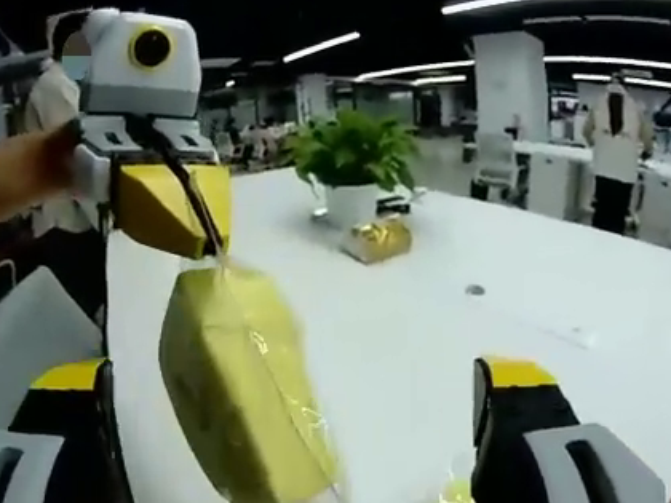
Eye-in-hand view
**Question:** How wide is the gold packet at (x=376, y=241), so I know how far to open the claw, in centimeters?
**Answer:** Best guess: 8.6 centimetres.

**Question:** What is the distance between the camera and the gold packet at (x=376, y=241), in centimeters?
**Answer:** Maybe 69.9 centimetres.

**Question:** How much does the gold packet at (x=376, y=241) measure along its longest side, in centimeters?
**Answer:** My estimate is 15.3 centimetres.

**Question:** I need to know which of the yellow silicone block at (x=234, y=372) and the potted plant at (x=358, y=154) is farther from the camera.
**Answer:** I think the potted plant.

